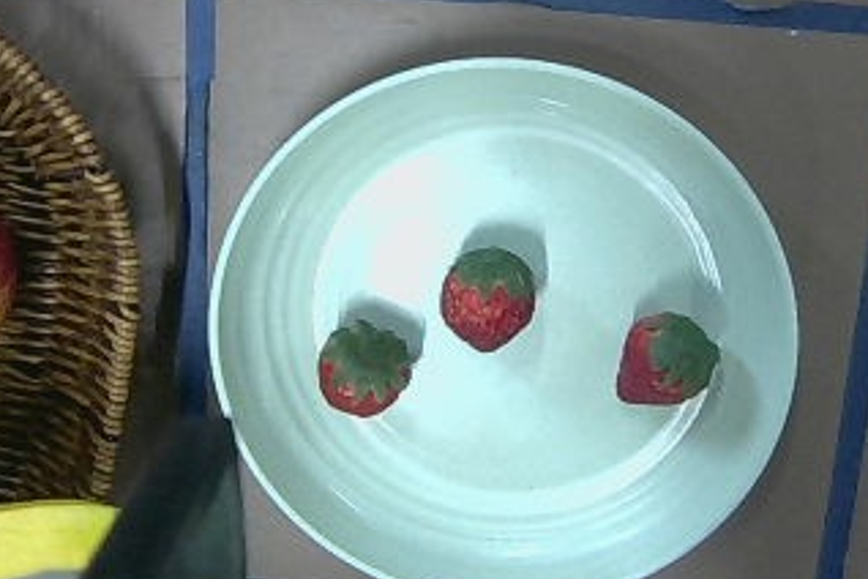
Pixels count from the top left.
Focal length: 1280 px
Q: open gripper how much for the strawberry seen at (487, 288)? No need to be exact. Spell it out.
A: thirty-two millimetres
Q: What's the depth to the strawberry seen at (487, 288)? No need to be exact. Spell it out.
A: four hundred thirteen millimetres
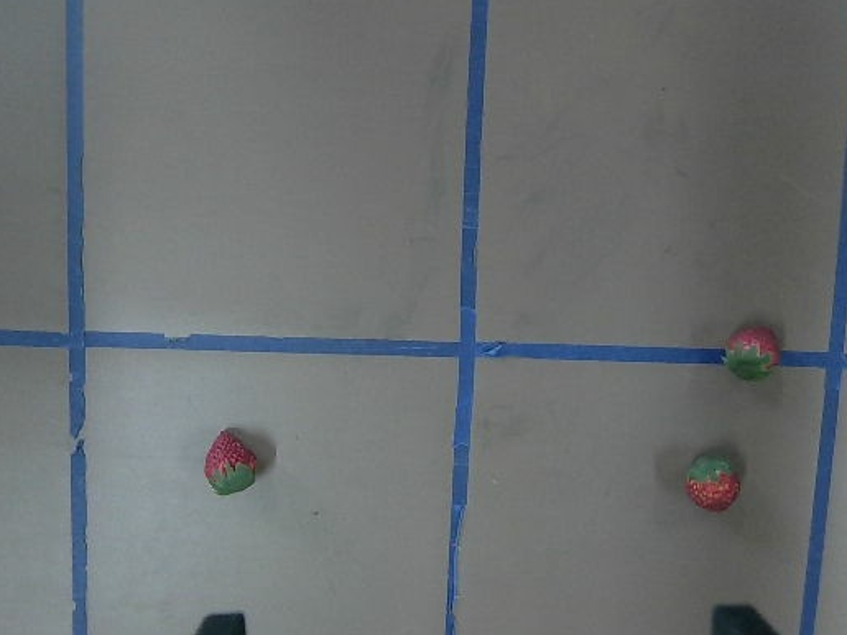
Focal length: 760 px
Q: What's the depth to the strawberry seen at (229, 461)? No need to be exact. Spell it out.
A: four hundred fifty-six millimetres
